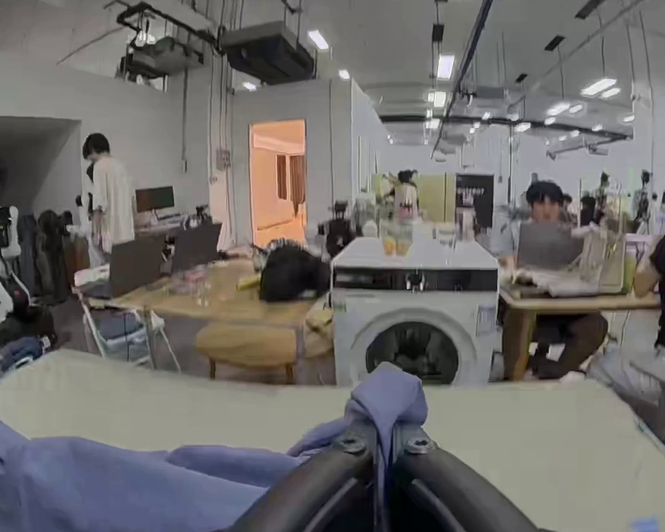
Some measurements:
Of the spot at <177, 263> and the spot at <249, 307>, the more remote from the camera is the spot at <177, 263>.
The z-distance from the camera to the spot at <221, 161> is 5.97 meters.
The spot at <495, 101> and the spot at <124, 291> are 8.20 meters apart.
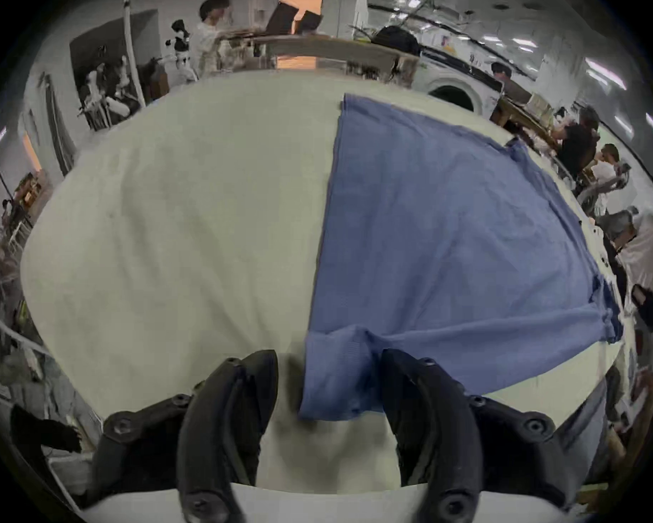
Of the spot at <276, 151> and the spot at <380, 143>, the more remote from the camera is the spot at <380, 143>.
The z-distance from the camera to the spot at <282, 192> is 0.15 meters.
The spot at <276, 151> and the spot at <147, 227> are 0.14 meters apart.
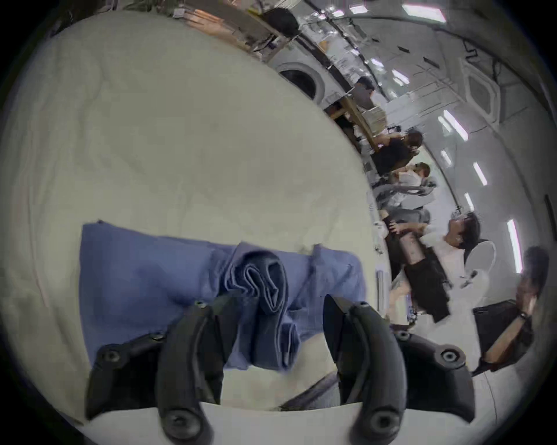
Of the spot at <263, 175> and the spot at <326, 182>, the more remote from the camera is the spot at <326, 182>.
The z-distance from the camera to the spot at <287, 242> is 0.25 meters.
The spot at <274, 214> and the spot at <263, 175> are 0.07 meters apart.
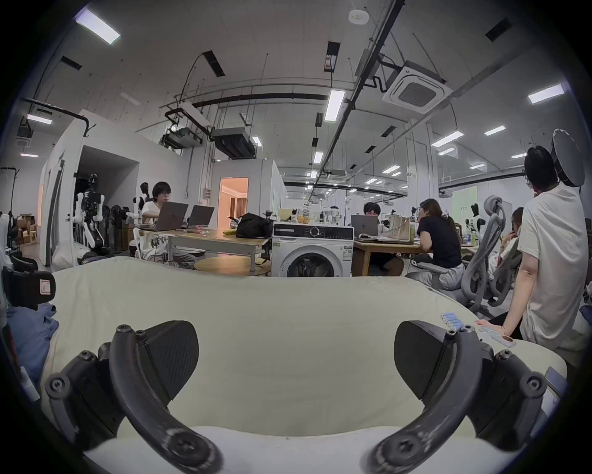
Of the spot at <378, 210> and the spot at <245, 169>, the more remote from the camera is the spot at <245, 169>.
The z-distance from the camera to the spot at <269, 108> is 5.25 meters.
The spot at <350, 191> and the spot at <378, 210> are 6.08 meters apart.
